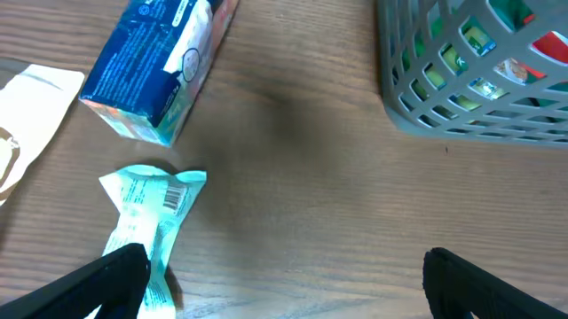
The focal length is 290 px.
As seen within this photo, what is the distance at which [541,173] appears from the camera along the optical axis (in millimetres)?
313

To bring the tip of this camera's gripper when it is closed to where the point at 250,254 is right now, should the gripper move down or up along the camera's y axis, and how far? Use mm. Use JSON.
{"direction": "down", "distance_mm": 49}

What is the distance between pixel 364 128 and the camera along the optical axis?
0.978ft

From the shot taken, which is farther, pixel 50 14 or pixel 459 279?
pixel 50 14

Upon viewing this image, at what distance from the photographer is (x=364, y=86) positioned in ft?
1.021

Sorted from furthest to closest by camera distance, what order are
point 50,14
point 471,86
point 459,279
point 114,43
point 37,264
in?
1. point 50,14
2. point 37,264
3. point 114,43
4. point 471,86
5. point 459,279

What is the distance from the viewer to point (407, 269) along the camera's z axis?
0.267 metres

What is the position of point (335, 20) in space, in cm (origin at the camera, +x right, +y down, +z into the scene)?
(5.6, -16.0, 32.8)

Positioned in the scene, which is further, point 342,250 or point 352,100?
point 352,100

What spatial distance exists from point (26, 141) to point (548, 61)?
0.362 meters

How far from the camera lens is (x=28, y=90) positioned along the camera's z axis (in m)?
0.244

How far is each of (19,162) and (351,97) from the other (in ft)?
1.000

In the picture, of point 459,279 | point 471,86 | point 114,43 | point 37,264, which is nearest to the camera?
point 459,279

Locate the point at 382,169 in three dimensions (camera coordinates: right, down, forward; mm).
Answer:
(96, 9, 289)

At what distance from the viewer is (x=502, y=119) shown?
212 millimetres

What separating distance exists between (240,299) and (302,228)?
0.079 m

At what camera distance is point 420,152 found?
30.0cm

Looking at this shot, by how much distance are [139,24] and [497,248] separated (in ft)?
1.241

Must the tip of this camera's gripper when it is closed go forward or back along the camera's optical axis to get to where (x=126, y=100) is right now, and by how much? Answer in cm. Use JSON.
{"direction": "forward", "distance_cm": 10.0}

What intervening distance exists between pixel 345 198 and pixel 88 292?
0.233 m

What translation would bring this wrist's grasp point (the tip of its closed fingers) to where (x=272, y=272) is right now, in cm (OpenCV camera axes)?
(-1.1, 6.4, 15.6)

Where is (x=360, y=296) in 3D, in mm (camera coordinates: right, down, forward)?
(67, 121, 255)

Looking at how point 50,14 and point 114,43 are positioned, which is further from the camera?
point 50,14

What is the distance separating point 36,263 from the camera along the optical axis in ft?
0.750

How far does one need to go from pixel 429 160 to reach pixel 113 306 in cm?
29.7

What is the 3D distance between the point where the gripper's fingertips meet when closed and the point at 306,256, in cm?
17.2

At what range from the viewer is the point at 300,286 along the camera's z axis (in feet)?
0.823
